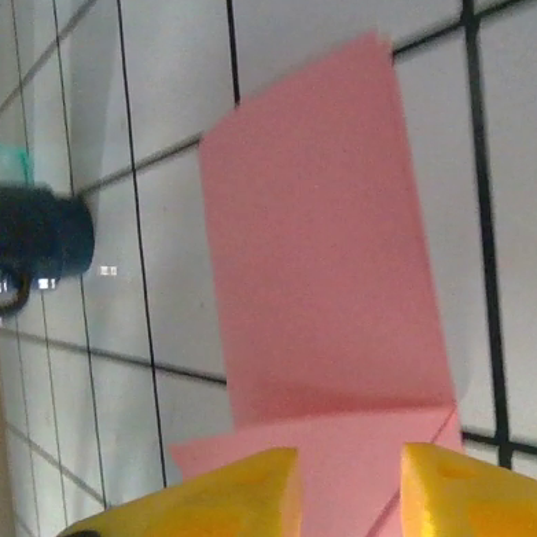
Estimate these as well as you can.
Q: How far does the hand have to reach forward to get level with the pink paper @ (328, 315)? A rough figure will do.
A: 8 cm
